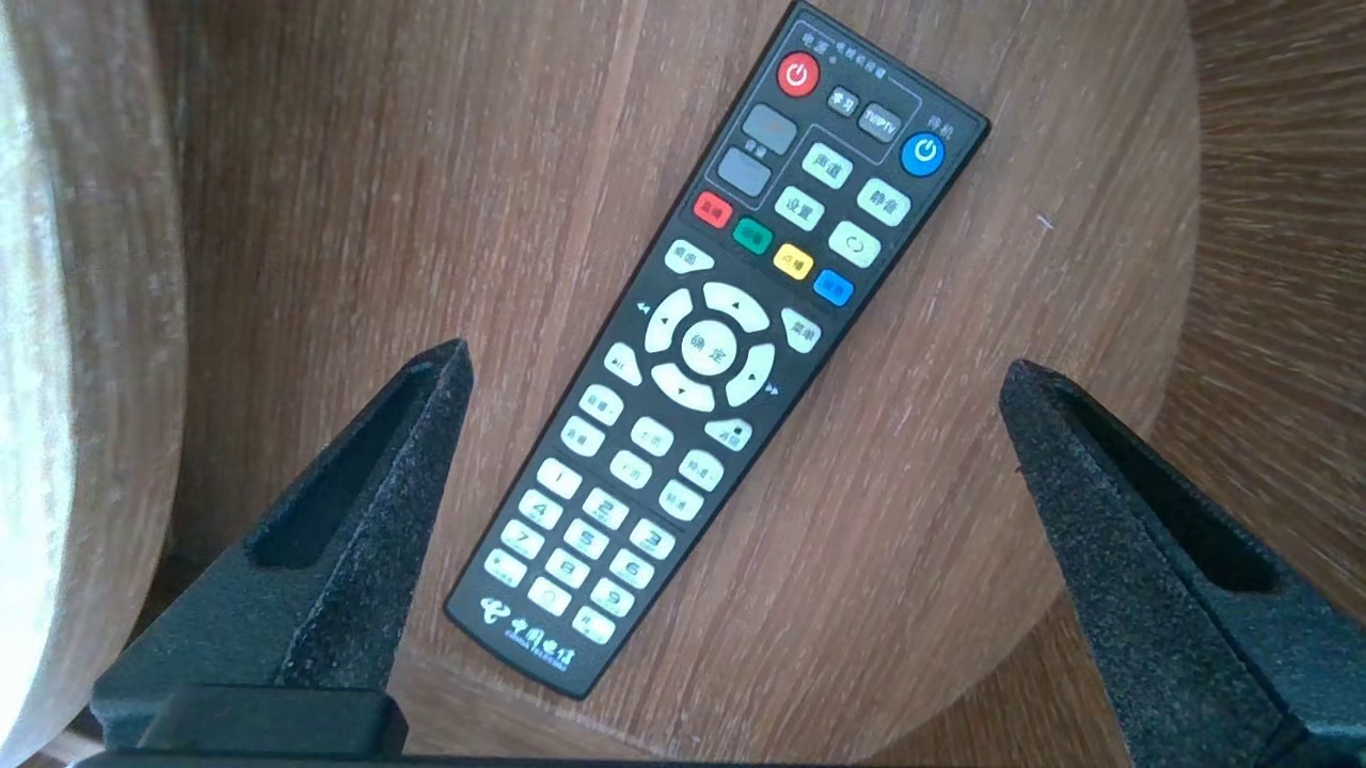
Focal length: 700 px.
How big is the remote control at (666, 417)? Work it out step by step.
Physical size ≈ 18.0 cm
Endpoints: (508, 664), (895, 60)
Apparent size = √((895 − 508)² + (664 − 60)²) = 717 px
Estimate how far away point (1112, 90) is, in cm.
14.6
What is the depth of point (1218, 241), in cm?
14.4
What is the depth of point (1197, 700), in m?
0.07
